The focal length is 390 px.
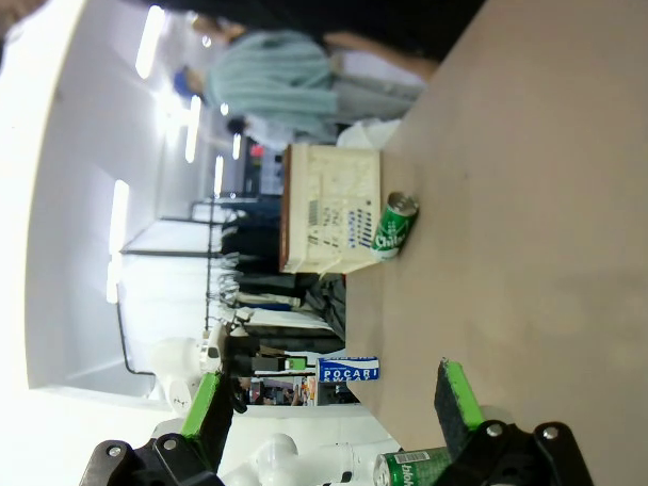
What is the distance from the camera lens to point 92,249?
2.623 m

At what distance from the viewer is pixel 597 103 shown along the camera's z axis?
0.234m

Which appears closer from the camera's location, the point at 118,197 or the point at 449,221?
the point at 449,221

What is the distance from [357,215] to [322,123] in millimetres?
1189

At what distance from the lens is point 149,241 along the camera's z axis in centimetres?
241.7

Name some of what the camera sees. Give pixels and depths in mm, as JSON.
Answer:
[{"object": "blue can", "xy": [347, 369], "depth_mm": 789}, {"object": "basket", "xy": [323, 210], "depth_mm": 809}]

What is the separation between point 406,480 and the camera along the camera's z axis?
300mm

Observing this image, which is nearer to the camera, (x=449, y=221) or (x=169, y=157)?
(x=449, y=221)

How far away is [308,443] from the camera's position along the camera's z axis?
189.5 cm

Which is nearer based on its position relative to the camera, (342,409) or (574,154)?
(574,154)

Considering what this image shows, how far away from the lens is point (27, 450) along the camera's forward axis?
1.456 m

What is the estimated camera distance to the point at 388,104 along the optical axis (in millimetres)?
1837

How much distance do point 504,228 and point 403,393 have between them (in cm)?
38.8

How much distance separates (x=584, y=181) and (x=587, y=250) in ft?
0.177

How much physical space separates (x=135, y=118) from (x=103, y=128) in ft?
1.835

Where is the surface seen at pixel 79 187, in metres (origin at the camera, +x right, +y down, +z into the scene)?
(-1.798, -0.423, 2.459)

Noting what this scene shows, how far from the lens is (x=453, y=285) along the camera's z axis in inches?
19.27

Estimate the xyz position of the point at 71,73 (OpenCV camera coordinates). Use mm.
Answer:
(-1821, -1248, 2226)
